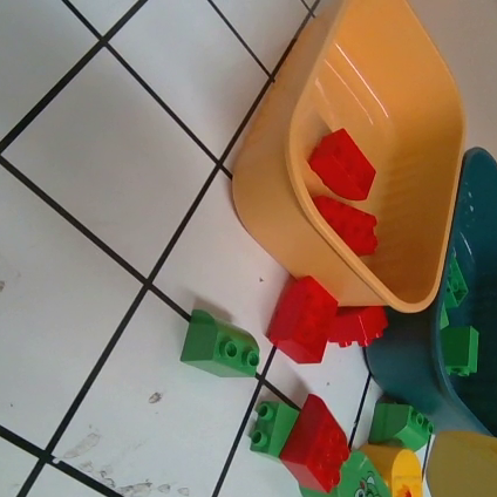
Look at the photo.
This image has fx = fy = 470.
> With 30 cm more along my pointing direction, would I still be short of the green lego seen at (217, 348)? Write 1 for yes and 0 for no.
0
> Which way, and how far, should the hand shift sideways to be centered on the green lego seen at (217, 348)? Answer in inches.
0.4 to the right
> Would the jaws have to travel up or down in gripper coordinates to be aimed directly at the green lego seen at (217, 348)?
down
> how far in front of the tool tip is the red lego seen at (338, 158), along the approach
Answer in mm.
280
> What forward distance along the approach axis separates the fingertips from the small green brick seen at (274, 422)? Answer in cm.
14.1
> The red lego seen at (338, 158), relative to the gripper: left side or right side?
right
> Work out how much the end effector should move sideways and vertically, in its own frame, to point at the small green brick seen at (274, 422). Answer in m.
0.046 to the right and 0.123 down
